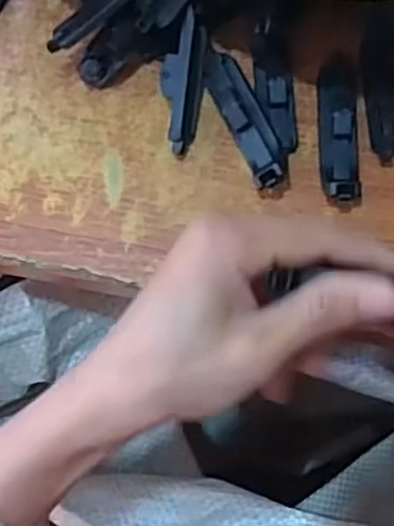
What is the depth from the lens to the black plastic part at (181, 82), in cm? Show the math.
Opposite edges: (190, 4), (177, 158)
Actual span parallel to the image plane ≈ 7.4 cm
Span in pixels = sqrt((190 - 177)^2 + (158 - 4)^2) = 155 px
Focal length ≈ 700 px
Distance = focal length * actual span / span in pixels = 700 * 7.4 / 155 = 33.4 cm
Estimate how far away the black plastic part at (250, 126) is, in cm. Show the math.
Opposite edges: (208, 50), (279, 186)
Actual span parallel to the image plane ≈ 7.3 cm
Span in pixels = sqrt((279 - 208)^2 + (186 - 50)^2) = 153 px
Distance = focal length * actual span / span in pixels = 700 * 7.3 / 153 = 33.4 cm
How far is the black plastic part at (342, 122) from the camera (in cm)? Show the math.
Opposite edges: (334, 55), (341, 206)
Actual span parallel to the image plane ≈ 7.2 cm
Span in pixels = sqrt((341 - 334)^2 + (206 - 55)^2) = 151 px
Distance = focal length * actual span / span in pixels = 700 * 7.2 / 151 = 33.4 cm
